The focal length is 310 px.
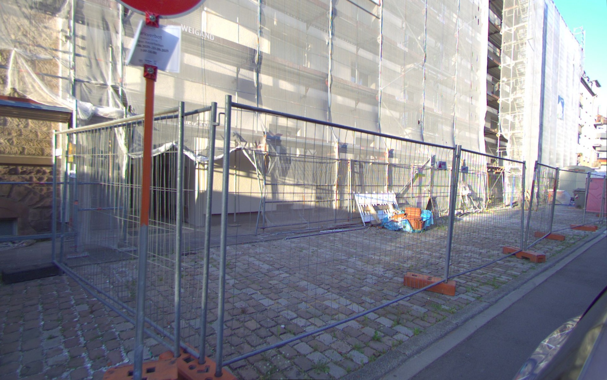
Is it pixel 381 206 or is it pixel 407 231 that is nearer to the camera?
pixel 407 231

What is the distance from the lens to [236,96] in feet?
7.04

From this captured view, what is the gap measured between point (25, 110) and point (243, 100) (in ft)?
17.5

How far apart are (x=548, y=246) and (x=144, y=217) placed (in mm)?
11352

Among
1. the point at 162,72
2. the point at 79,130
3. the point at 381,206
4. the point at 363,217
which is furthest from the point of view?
the point at 381,206

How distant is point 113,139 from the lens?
3163 mm

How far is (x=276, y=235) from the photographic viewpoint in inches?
296

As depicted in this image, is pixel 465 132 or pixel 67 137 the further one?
pixel 465 132

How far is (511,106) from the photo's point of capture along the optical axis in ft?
70.0

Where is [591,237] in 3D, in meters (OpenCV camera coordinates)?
(8.46, 1.43, 9.08)

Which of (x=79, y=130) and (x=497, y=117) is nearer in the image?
(x=79, y=130)

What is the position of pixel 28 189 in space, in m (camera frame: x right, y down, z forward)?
(-5.42, 0.07, 6.28)

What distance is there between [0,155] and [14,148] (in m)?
0.30

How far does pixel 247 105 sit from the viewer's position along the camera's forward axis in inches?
86.9

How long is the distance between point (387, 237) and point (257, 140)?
13.3 ft

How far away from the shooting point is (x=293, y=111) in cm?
244

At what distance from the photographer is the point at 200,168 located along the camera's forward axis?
28.7 ft

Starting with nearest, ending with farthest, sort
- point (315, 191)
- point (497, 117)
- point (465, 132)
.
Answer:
point (315, 191) < point (465, 132) < point (497, 117)

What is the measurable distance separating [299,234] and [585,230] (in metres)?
10.1

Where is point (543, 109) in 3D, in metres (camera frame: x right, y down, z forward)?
(18.36, -5.58, 23.63)

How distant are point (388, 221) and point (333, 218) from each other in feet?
5.65

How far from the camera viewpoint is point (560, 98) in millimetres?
28356

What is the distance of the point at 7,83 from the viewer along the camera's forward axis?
615 cm
